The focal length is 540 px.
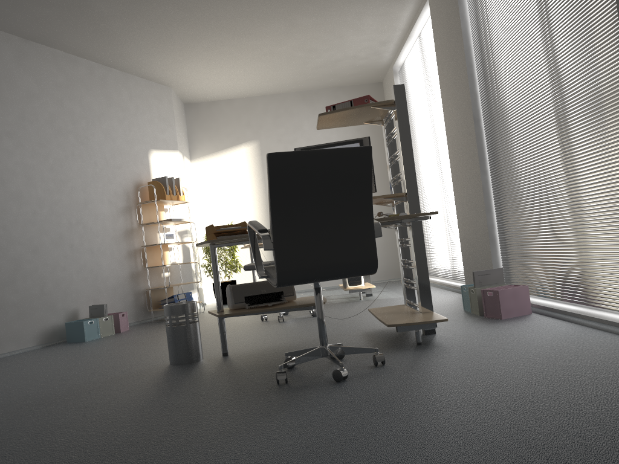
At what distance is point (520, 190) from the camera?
384cm

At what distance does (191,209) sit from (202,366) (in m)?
4.70

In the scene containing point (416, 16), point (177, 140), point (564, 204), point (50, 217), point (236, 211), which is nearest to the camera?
point (564, 204)

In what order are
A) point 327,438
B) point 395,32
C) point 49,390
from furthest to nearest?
1. point 395,32
2. point 49,390
3. point 327,438

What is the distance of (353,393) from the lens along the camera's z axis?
7.20 feet

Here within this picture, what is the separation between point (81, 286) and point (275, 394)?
3854 mm

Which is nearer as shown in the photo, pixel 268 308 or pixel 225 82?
pixel 268 308

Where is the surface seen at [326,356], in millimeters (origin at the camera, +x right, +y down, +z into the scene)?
(81, 609, 2628)

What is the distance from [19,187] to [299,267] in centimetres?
375

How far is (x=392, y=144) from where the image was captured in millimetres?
3805

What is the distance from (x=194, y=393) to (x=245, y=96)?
20.2ft

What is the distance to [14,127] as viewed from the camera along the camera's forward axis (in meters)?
5.03

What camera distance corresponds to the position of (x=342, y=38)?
6199mm

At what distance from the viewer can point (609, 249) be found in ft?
9.33

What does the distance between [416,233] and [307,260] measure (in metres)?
1.12

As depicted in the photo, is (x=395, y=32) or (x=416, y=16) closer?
(x=416, y=16)

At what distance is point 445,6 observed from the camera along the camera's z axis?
4805mm

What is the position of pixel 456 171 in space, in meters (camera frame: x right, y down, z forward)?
(1.38, -0.57, 5.04)

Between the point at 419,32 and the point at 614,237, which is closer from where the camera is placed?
the point at 614,237

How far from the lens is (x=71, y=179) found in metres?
5.54

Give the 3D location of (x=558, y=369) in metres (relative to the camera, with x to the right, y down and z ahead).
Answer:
(1.01, 0.56, 2.19)

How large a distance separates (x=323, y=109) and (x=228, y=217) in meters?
2.15

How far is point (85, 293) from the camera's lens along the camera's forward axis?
5.53m
